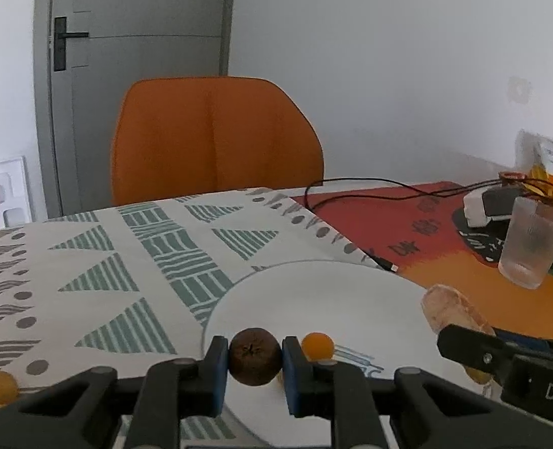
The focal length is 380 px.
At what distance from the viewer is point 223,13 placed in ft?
5.16

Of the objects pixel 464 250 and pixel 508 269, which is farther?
pixel 464 250

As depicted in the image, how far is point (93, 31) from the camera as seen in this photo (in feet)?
4.24

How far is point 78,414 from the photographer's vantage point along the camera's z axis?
6.4cm

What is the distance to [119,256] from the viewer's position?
37.4 centimetres

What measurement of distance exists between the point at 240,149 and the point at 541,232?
63.0 cm

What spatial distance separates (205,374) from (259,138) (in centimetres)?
77.7

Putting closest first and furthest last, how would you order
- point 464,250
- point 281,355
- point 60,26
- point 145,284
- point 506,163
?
point 281,355, point 145,284, point 464,250, point 506,163, point 60,26

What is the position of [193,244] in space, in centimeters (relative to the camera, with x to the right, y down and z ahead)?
(-9.2, 2.2, 41.3)

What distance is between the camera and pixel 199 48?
62.62 inches

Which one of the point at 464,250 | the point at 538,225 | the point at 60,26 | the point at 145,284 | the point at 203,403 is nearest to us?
the point at 203,403

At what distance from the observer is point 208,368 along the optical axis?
0.10m

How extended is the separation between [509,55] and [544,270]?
0.52m

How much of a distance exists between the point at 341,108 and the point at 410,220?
2.223ft

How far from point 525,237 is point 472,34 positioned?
1.864 feet

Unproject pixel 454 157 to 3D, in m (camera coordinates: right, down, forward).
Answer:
(0.430, -0.169, 0.833)

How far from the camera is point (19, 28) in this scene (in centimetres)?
111.1

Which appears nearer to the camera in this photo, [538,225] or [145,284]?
[145,284]

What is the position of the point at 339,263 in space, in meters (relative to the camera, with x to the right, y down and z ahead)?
(0.058, 0.035, 0.338)

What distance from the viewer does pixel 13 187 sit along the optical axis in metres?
1.33

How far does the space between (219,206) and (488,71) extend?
672 millimetres

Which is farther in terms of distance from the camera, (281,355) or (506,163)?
(506,163)

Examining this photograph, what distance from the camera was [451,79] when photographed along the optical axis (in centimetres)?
79.2
